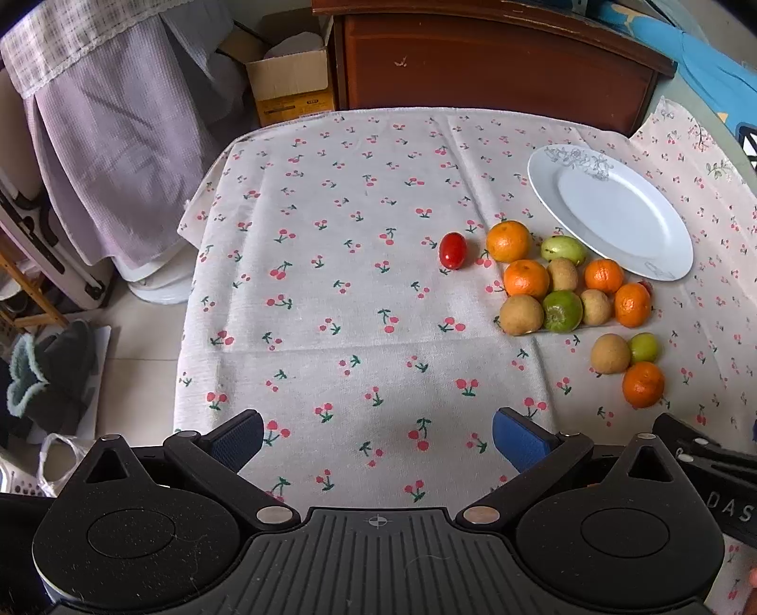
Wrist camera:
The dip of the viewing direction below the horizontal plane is 56 deg.
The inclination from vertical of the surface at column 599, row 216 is 89 deg.
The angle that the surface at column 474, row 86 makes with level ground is 89 deg.
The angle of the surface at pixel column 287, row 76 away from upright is 9 deg.
